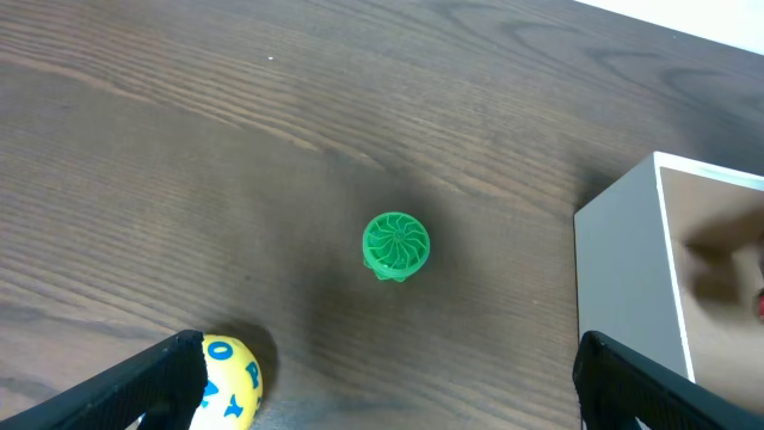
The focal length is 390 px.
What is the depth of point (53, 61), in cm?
35.7
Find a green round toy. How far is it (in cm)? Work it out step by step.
Pixel: (396, 239)
Edge pixels: (396, 212), (396, 280)
Span in the image = 280 - 212 = 68 px
Actual span ≈ 5.2 cm
Depth = focal length × actual span / span in the image = 390 × 5.2 / 68 = 29.8 cm
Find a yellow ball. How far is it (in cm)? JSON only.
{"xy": [229, 406], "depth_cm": 20.5}
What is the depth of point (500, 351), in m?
0.294
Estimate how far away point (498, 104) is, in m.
0.408
